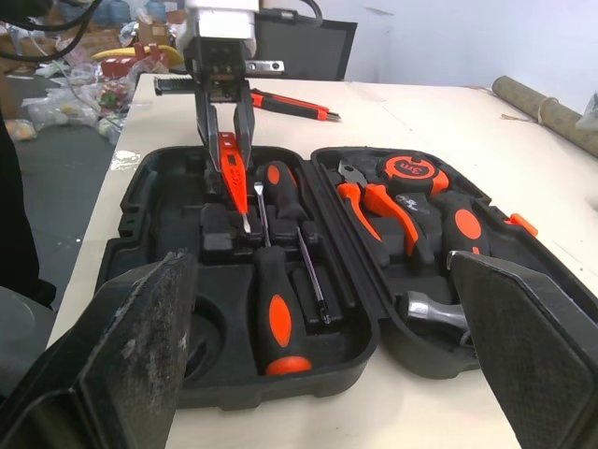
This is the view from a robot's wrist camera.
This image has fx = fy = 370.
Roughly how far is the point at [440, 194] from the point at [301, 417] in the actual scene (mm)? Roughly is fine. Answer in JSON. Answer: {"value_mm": 225}
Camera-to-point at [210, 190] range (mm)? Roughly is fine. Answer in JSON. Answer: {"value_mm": 306}
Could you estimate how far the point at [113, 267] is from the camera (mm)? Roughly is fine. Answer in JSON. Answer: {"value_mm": 214}
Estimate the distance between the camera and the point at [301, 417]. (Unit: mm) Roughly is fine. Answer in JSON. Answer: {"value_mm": 180}
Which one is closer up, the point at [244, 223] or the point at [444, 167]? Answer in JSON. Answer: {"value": "point at [244, 223]"}
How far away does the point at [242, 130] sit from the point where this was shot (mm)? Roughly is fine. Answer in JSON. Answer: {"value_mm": 294}
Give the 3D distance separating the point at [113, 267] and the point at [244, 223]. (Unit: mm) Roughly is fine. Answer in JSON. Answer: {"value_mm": 90}
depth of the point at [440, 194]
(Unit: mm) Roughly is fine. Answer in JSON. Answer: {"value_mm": 323}
